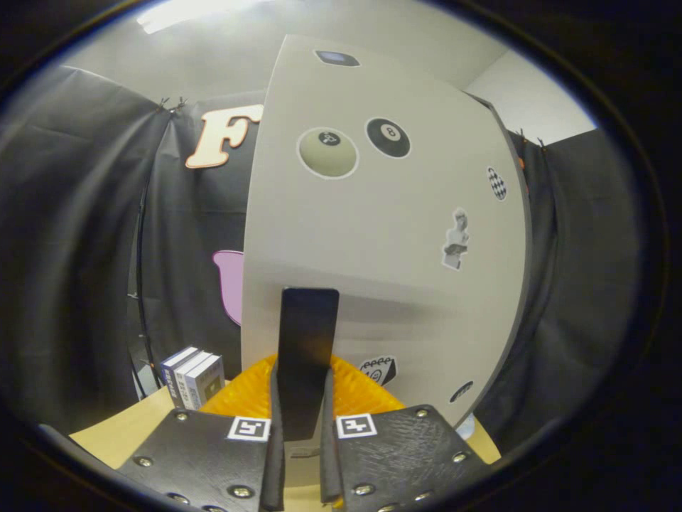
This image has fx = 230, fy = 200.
**Depth-wise, which is further back, point (361, 234) or point (145, 215)?**
point (145, 215)

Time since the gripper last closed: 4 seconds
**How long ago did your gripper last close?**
My gripper last closed 4 seconds ago.

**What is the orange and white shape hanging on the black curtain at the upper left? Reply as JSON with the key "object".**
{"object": "letter F"}

**From the camera, how far is the white cabinet door at (383, 235) in centimetres? Roughly is fine.**
17

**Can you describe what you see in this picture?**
A gripper holds a dark, flat rectangular object in front of a large pale panel covered in stickers, with black curtains and decorative letters behind it.

**Is the camera more than 8.3 centimetres away from point (342, 120)?**
Yes.

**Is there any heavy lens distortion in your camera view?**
Yes, strong fisheye distortion

